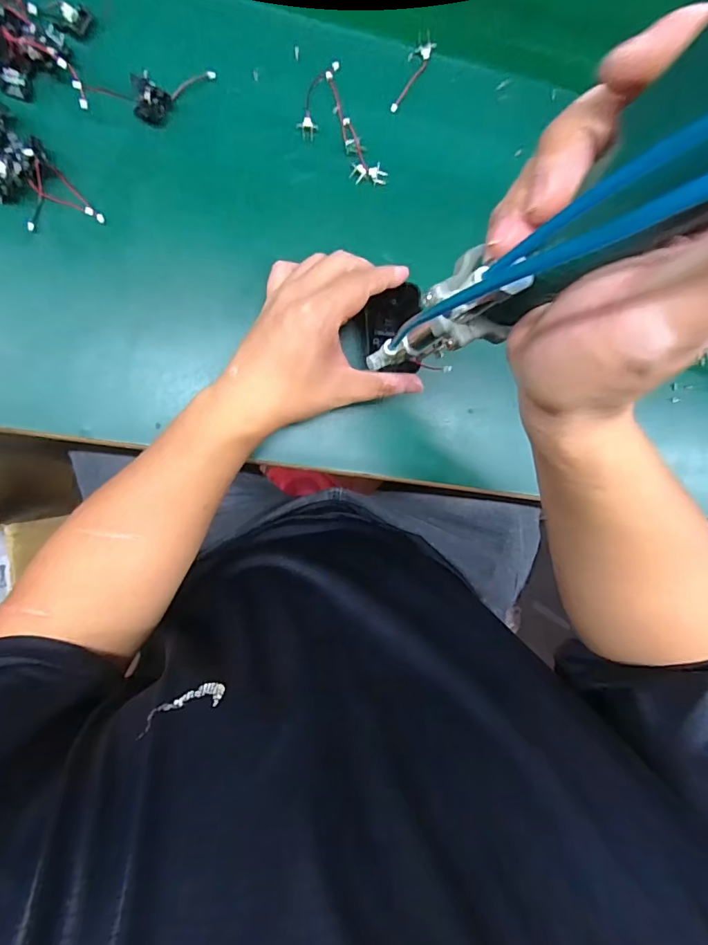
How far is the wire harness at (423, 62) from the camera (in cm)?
37.3
